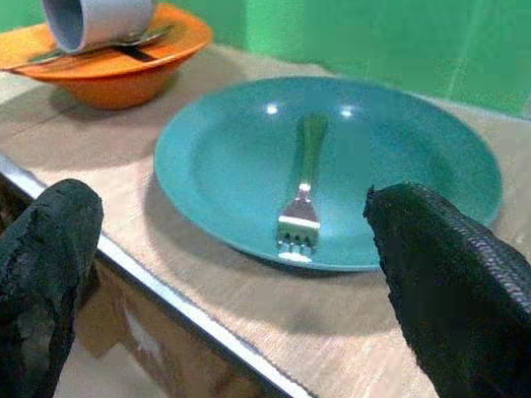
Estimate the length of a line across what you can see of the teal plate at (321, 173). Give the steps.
Real size ≈ 21.6 cm
Opposite edges: (155, 164), (500, 183)
Apparent size = √((500 − 155)² + (183 − 164)²) = 346 px
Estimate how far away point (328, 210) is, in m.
0.270
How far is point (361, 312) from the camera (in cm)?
21.8
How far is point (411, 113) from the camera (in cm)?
33.1
